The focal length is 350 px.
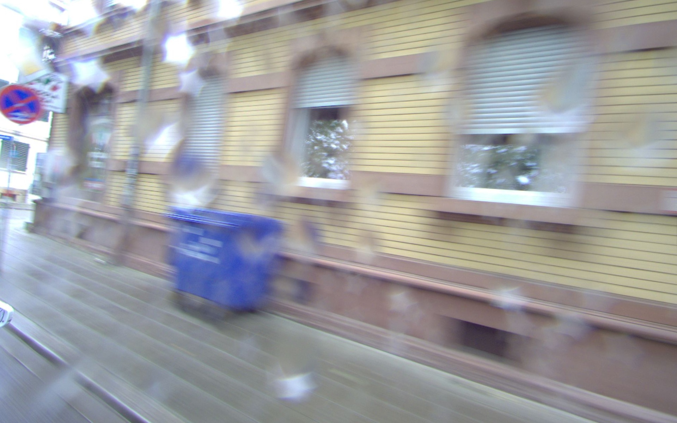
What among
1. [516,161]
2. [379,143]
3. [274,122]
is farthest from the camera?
[516,161]

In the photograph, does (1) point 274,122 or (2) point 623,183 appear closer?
(2) point 623,183

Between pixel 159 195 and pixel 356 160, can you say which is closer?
pixel 356 160

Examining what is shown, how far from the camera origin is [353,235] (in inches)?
173

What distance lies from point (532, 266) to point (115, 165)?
776cm

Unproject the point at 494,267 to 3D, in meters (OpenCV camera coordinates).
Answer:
(1.57, 0.45, 3.55)

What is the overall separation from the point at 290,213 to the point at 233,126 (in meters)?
1.87

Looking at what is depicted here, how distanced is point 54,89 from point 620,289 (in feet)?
25.6

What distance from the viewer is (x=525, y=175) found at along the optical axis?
24.4 ft

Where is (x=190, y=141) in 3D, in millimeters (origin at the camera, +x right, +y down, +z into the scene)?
(-2764, -1415, 6419)

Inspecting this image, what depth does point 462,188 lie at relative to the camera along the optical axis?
157 inches

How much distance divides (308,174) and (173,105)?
3200 millimetres

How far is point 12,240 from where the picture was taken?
7806mm

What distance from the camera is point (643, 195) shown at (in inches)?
117

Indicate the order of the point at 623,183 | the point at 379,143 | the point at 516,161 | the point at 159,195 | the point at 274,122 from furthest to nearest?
the point at 516,161 → the point at 159,195 → the point at 274,122 → the point at 379,143 → the point at 623,183

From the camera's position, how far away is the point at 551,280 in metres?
3.28

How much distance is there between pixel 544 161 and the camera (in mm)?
7228

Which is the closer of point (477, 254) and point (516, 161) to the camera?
point (477, 254)

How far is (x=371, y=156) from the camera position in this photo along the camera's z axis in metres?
4.34

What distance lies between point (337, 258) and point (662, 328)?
3.12m

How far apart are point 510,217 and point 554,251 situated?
19.2 inches

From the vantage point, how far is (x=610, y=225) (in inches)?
123

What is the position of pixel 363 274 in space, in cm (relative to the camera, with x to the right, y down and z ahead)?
(28, 61, 414)
